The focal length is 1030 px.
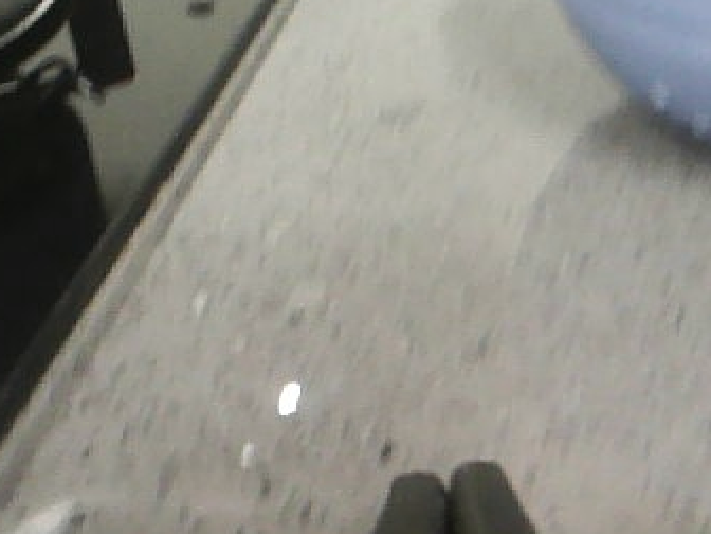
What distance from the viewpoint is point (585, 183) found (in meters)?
0.238

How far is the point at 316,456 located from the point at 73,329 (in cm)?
5.9

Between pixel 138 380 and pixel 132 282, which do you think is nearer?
pixel 138 380

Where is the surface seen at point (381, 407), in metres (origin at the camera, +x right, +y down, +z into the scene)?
(0.005, 0.025, 0.184)

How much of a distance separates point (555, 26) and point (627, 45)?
3.76 inches

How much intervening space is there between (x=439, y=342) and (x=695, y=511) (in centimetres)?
5.8

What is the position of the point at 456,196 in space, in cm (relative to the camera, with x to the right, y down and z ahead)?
(2.3, -1.6, 23.8)

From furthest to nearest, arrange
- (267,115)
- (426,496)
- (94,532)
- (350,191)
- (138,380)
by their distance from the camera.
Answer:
1. (267,115)
2. (350,191)
3. (138,380)
4. (94,532)
5. (426,496)

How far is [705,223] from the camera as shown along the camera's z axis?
0.726 feet

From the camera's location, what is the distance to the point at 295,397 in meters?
0.188

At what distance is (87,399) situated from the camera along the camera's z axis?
0.192m

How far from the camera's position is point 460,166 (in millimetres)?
248

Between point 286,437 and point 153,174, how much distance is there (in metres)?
0.089

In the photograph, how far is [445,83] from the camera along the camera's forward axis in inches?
11.16

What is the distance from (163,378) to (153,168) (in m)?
0.068

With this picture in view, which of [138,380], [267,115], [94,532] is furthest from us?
[267,115]

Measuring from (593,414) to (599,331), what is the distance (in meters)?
0.023

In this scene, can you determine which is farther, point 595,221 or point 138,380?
point 595,221

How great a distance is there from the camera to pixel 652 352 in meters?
0.190

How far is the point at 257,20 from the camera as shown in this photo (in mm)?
318

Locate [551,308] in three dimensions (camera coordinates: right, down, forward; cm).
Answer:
(3.9, 0.8, 20.3)

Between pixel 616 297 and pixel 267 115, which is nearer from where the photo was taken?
pixel 616 297

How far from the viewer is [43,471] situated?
0.178 metres
